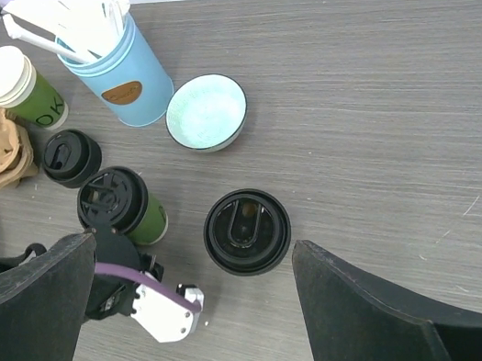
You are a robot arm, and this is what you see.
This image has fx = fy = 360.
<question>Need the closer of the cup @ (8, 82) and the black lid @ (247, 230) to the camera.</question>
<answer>It looks like the black lid is nearer.</answer>
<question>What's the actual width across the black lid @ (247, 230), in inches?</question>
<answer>Around 3.4in, I'd say.</answer>
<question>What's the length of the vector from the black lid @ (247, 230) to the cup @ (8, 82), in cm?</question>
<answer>Roughly 41.0cm in a straight line.</answer>
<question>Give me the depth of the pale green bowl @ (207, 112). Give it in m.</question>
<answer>I'd say 0.513m.</answer>
